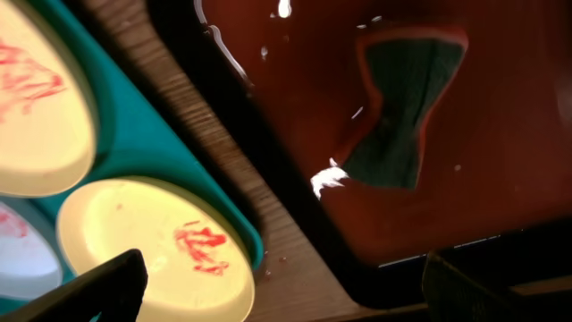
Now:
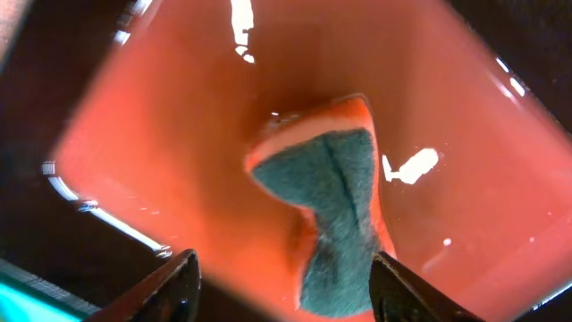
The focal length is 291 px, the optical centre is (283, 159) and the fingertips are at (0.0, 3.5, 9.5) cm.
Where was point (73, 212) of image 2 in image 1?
[200, 32]
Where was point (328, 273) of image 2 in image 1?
[374, 149]
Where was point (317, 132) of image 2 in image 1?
[425, 36]
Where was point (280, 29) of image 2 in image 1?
out of view
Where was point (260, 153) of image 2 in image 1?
[375, 37]
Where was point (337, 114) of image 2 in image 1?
[441, 29]
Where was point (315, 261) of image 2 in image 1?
[369, 139]
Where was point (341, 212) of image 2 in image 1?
[414, 103]
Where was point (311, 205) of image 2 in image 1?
[394, 89]
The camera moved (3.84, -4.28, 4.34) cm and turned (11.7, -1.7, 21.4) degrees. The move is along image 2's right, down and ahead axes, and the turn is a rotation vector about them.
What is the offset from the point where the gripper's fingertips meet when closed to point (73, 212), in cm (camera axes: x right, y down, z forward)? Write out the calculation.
Match in image 1: (200, 32)
Lens distortion: small
With the camera's turn undone = (200, 32) rotated by (-11.7, 1.7, -21.4) degrees = (186, 131)
Parallax in x = 186 - 73 = 113 px
Pixels from centre = 186 - 283 = -97 px
Depth = (focal length * move right - pixels from centre * move ahead) / parallax = (291 * 3.84 - (-97) * 4.34) / 113 = (1117.44 - (-420.98)) / 113 = 1538.42 / 113 = 13.6 cm
Right of the camera = (x - centre x) * depth / focal length = (73 - 283) * 13.6 / 291 = -9.8 cm
Down from the camera = (y - centre y) * depth / focal length = (212 - 159) * 13.6 / 291 = 2.5 cm
Offset = (right, down, depth) - fingertips = (-9.8, 2.5, 13.6) - (0.0, 3.5, 9.5) = (-9.8, -1.0, 4.1) cm
Between the fingers? no
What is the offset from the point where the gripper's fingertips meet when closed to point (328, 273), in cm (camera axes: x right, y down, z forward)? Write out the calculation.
Match in image 1: (374, 149)
Lens distortion: small
With the camera's turn undone = (374, 149) rotated by (-11.7, 1.7, -21.4) degrees = (385, 173)
Parallax in y = 173 - 273 = -100 px
Pixels from centre = 173 - 159 = 14 px
Depth = (focal length * move down - pixels from centre * move ahead) / parallax = (291 * (-4.28) - 14 * 4.34) / (-100) = (-1245.48 - 60.76) / (-100) = -1306.24 / (-100) = 13.1 cm
Right of the camera = (x - centre x) * depth / focal length = (328 - 283) * 13.1 / 291 = 2.0 cm
Down from the camera = (y - centre y) * depth / focal length = (273 - 159) * 13.1 / 291 = 5.1 cm
Offset = (right, down, depth) - fingertips = (2.0, 5.1, 13.1) - (0.0, 3.5, 9.5) = (2.0, 1.6, 3.6) cm
Between the fingers? no
